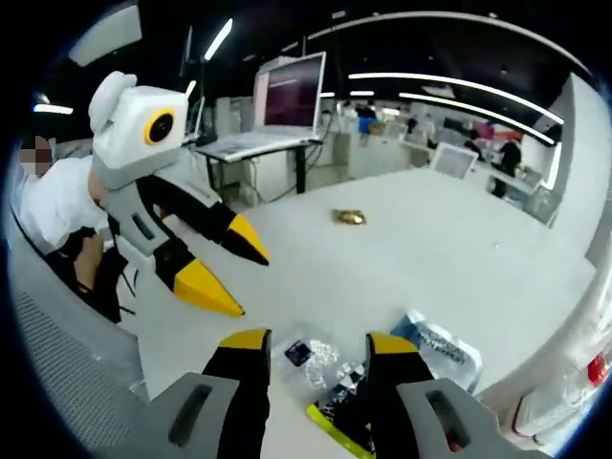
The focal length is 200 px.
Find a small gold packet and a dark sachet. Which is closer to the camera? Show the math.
Small gold packet: at (349, 217), depth ≈ 38.3 cm
Dark sachet: at (331, 412), depth ≈ 11.8 cm
Comparison: 11.8 < 38.3
Closer: dark sachet
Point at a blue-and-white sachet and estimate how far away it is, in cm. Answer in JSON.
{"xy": [437, 344], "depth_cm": 16.4}
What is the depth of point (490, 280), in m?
0.238
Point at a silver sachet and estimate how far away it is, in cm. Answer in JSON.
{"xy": [320, 356], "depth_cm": 16.5}
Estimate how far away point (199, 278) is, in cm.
10.6
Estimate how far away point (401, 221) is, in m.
0.390
